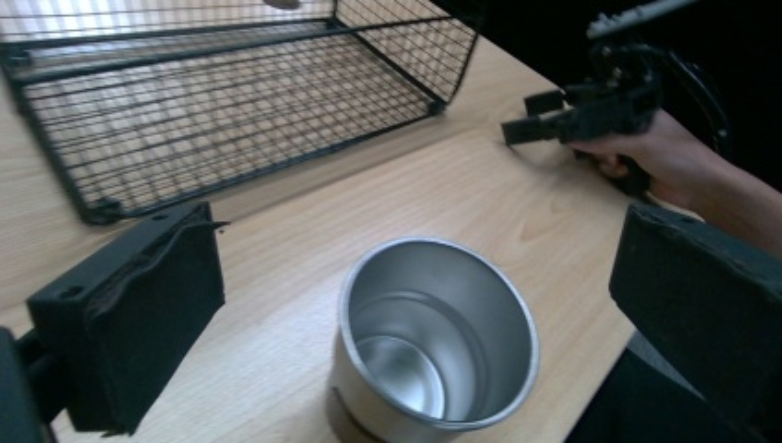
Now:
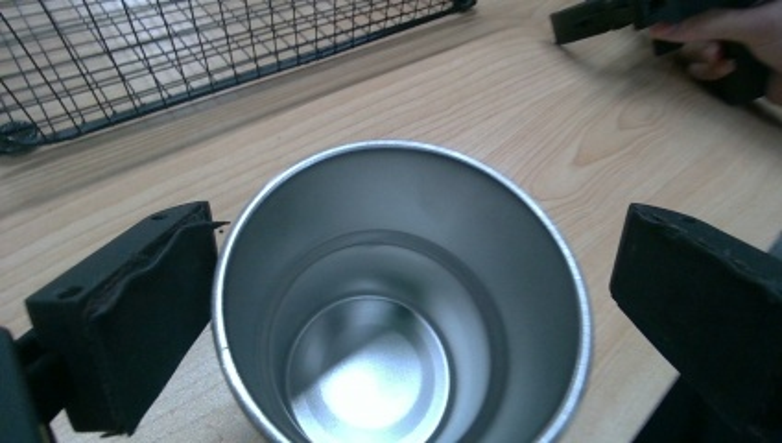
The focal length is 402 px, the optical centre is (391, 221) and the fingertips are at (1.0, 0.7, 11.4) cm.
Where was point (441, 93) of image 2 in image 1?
[424, 181]
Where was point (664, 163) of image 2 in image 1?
[584, 239]
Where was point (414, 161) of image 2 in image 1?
[433, 248]
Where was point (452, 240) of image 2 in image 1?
[451, 298]
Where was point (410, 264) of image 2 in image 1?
[419, 313]
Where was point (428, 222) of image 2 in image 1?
[436, 285]
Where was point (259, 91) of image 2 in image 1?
[288, 176]
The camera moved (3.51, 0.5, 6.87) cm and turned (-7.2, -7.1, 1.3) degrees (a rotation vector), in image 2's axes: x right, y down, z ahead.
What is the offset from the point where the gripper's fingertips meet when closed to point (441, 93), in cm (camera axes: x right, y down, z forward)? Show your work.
Same point in image 1: (424, 181)
Lens distortion: small
Without the rotation = (424, 181) rotated by (7.2, 7.1, -1.3) degrees = (475, 126)
Parallax in x = 475 − 441 = 34 px
Pixels from centre = 475 − 391 = 84 px
Depth = (focal length × move right − pixels from centre × move ahead) ÷ parallax = (402 × 3.51 − 84 × 6.87) ÷ 34 = (1411.02 − 577.08) ÷ 34 = 833.94 ÷ 34 = 24.5 cm
Right of the camera = (x − centre x) × depth ÷ focal length = (441 − 391) × 24.5 ÷ 402 = 3.0 cm
Down from the camera = (y − centre y) × depth ÷ focal length = (93 − 221) × 24.5 ÷ 402 = -7.8 cm
From the fingertips = (right, down, depth) − fingertips = (3.0, -7.8, 24.5) − (1.0, 0.7, 11.4) = (2.0, -8.5, 13.1) cm
Between the fingers? no
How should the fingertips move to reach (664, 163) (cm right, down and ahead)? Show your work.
Same point in image 1: (584, 239)
Lens distortion: small, but there's too little parallax to triangulate reliably
Depth by eye ≈ 24.4 cm
Right of the camera ≈ 16.8 cm
Down from the camera ≈ -3.6 cm
From the fingertips = (right, down, depth) − fingertips = (16.8, -3.6, 24.4) − (1.0, 0.7, 11.4) = (15.8, -4.3, 13.0) cm
Between the fingers? no
